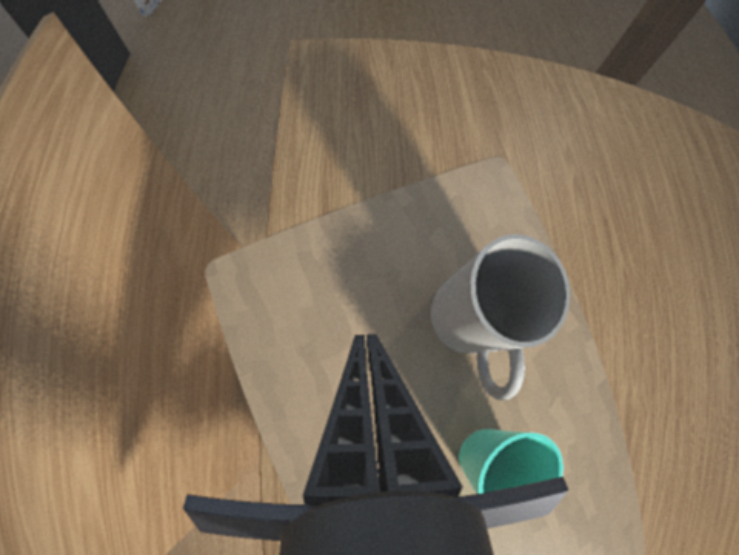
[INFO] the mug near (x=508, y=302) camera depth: 0.310 meters
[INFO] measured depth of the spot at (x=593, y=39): 1.731 meters
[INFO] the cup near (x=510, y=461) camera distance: 0.281 meters
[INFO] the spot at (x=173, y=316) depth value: 0.720 meters
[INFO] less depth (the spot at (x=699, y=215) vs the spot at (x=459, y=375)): The spot at (x=459, y=375)
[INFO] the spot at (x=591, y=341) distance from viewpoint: 0.324 meters
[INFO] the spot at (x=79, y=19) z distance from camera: 1.007 meters
